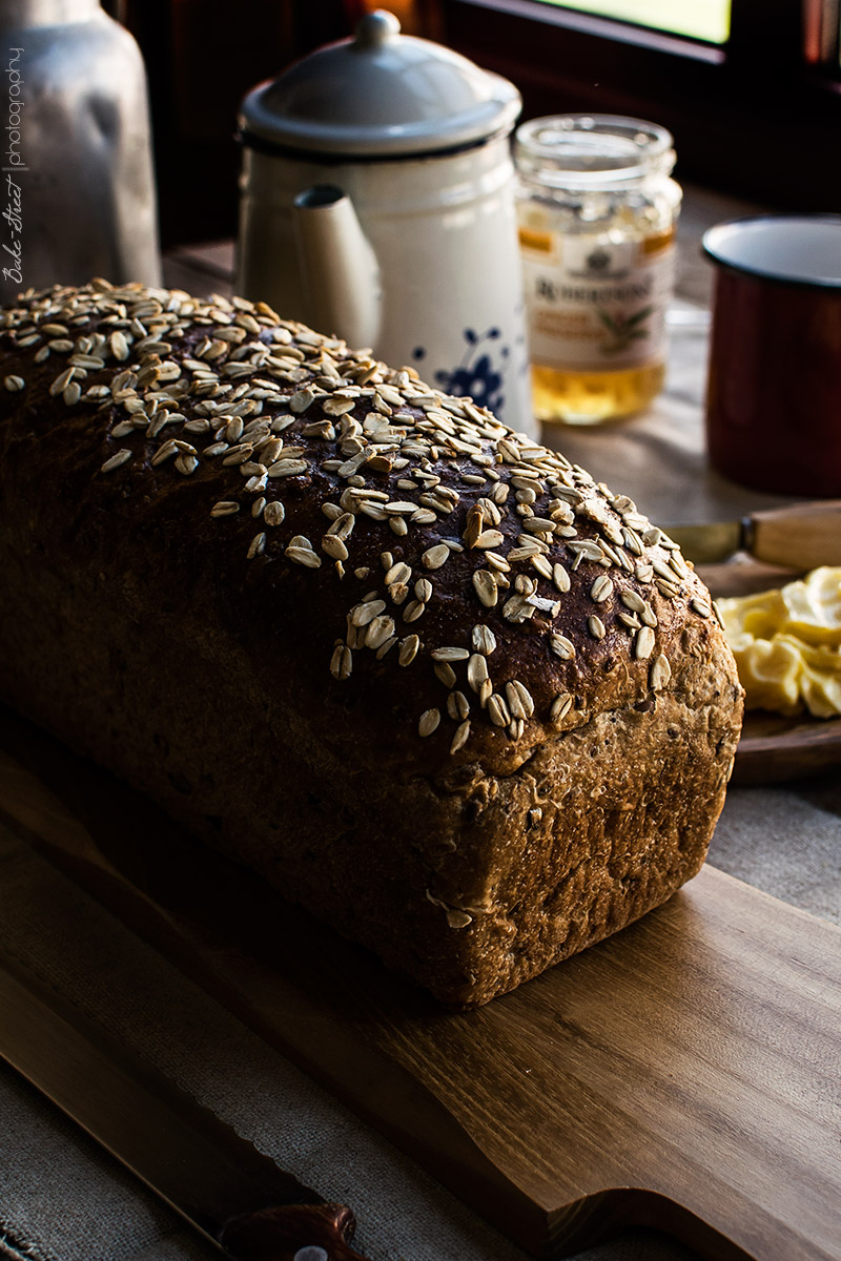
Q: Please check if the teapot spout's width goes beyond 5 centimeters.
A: nope
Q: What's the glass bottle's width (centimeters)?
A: 6.8 centimeters
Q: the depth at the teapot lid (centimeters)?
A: 79.9 centimeters
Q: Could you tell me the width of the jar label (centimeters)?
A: 6.4 centimeters
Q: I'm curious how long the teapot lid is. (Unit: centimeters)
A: 11.0 centimeters
